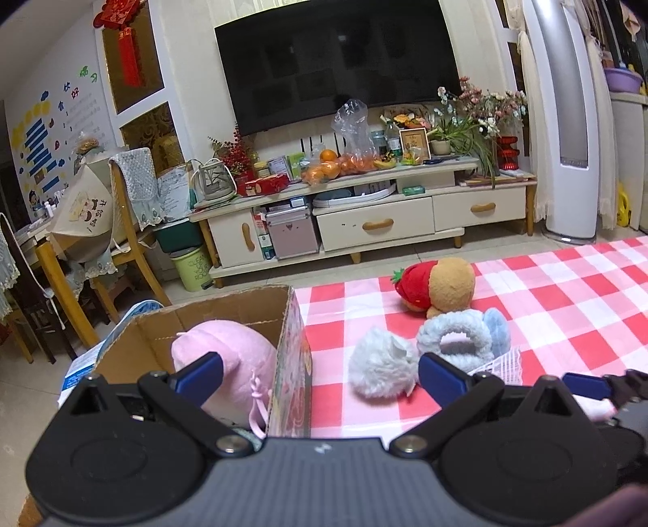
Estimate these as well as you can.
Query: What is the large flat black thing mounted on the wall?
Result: A television
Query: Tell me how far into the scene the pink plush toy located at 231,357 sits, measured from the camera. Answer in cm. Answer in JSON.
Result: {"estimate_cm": 20}
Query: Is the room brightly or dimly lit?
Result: Brightly
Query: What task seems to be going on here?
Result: Packing soft toys into a box
